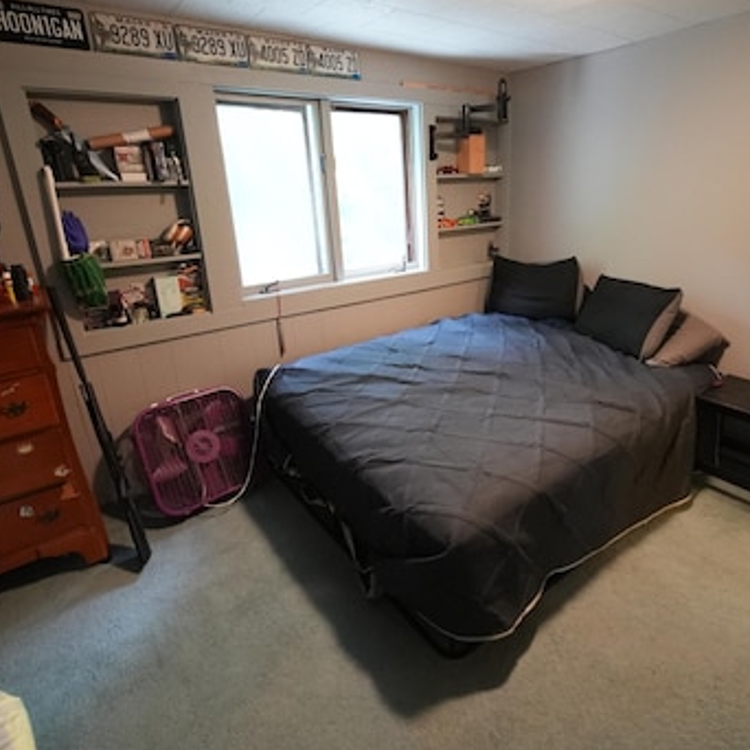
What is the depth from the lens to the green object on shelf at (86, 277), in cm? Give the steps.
Edges: (76, 254), (97, 307)
True span across the view ~ 25.2 cm
Span in pixels = sqrt((97 - 76)**2 + (307 - 254)**2) = 57 px
Focal length ~ 490 px
Distance = focal length * true span / span in pixels = 490 * 25.2 / 57 = 216.6 cm
